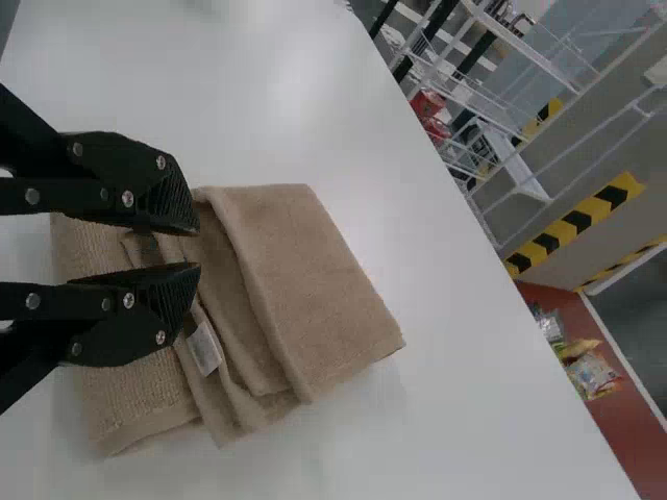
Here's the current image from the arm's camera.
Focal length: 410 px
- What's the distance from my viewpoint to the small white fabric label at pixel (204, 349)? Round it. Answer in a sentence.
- The distance from the camera to the small white fabric label at pixel (204, 349) is 10 inches.
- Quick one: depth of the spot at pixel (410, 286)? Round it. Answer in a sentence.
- The spot at pixel (410, 286) sits 18 inches from the camera.
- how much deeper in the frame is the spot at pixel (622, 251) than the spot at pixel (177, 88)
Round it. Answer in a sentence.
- The depth of the spot at pixel (622, 251) minus the depth of the spot at pixel (177, 88) comes out to 77 inches.
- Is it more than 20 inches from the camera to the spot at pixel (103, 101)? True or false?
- False.
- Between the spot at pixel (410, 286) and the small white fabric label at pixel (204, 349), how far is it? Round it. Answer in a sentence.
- The 3D distance between the small white fabric label at pixel (204, 349) and the spot at pixel (410, 286) comes to 10 inches.
